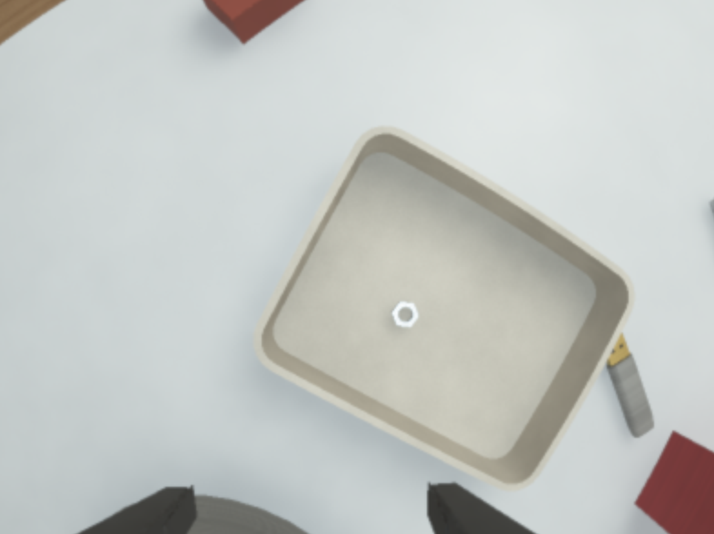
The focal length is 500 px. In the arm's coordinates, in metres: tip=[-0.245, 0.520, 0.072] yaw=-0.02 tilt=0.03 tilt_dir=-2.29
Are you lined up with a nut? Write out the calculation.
Nut: pixel (413, 316)
Spot straight below the gripper: (326, 401)
Gap right in the picture ≈ 0.037 m
Gap up in the picture ≈ 0.038 m
Picture right, in the arm's axes = (cos(yaw), sin(yaw)) = (cos(-0.02), sin(-0.02)) = (1.000, -0.020)
Picture up, in the arm's axes = (-sin(yaw), cos(yaw)) = (0.020, 1.000)
Move = gap right × picture right + gap up × picture up = 0.037 × (1.000, -0.020) + 0.038 × (0.020, 1.000) = (0.038, 0.037) m
Goal = tip + move = (-0.245, 0.520) + (0.038, 0.037) = (-0.207, 0.557) m
Distance to move = √(0.038² + 0.037²) = 0.053 m
Lined up (within 0.02 m)? 0.053 ≥ 0.02, so no
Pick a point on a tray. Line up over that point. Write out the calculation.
Tray: pixel (471, 296)
Spot straight below the gripper: (326, 401)
Gap right in the picture ≈ 0.063 m
Gap up in the picture ≈ 0.045 m
Picture right, in the arm's axes = (cos(yaw), sin(yaw)) = (cos(-0.02), sin(-0.02)) = (1.000, -0.020)
Picture up, in the arm's axes = (-sin(yaw), cos(yaw)) = (0.020, 1.000)
Move = gap right × picture right + gap up × picture up = 0.063 × (1.000, -0.020) + 0.045 × (0.020, 1.000) = (0.064, 0.044) m
Goal = tip + move = (-0.245, 0.520) + (0.064, 0.044) = (-0.181, 0.564) m
Distance to move = √(0.064² + 0.044²) = 0.078 m
Lined up before the move (within 0.02 m)? 0.078 ≥ 0.02, so no
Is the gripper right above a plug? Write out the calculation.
Plug: pixel (629, 389)
Spot straight below the gripper: (326, 401)
Gap right in the picture ≈ 0.143 m
Gap up in the picture ≈ 0.002 m
Picture right, in the arm's axes = (cos(yaw), sin(yaw)) = (cos(-0.02), sin(-0.02)) = (1.000, -0.020)
Picture up, in the arm's axes = (-sin(yaw), cos(yaw)) = (0.020, 1.000)
Move = gap right × picture right + gap up × picture up = 0.143 × (1.000, -0.020) + 0.002 × (0.020, 1.000) = (0.143, -0.001) m
Goal = tip + move = (-0.245, 0.520) + (0.143, -0.001) = (-0.102, 0.519) m
Distance to move = √(0.143² + (-0.001)²) = 0.143 m
Lined up (within 0.02 m)? 0.143 ≥ 0.02, so no
